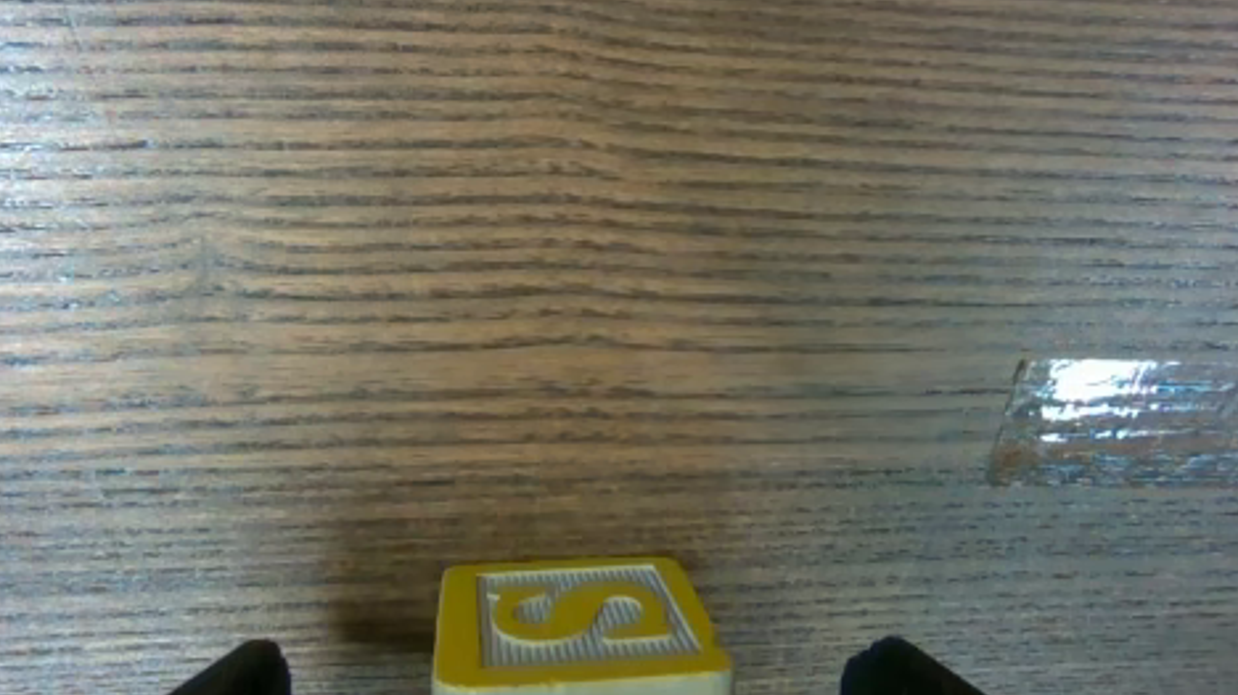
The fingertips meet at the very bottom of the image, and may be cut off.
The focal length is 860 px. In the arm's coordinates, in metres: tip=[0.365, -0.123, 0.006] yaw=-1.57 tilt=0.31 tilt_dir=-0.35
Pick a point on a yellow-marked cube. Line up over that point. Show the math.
Yellow-marked cube: at (585, 675)
Going straight down, the gripper lands at: (574, 685)
Offset right in the image ~ 0.000 m
Offset up in the image ~ 0.007 m
Image right, in the arm's axes = (cos(yaw), sin(yaw)) = (cos(-1.57), sin(-1.57)) = (0.001, -1.000)
Image up, in the arm's axes = (-sin(yaw), cos(yaw)) = (1.000, 0.001)
Move = offset right * image right + offset up * image up = 0.000 * (0.001, -1.000) + 0.007 * (1.000, 0.001) = (0.007, 0.000) m
Goal = tip + move = (0.365, -0.123) + (0.007, 0.000) = (0.372, -0.123) m
Distance to move = sqrt(0.007**2 + 0.000**2) = 0.007 m
Lined up already (within 0.02 m)? 0.007 < 0.02, so yes
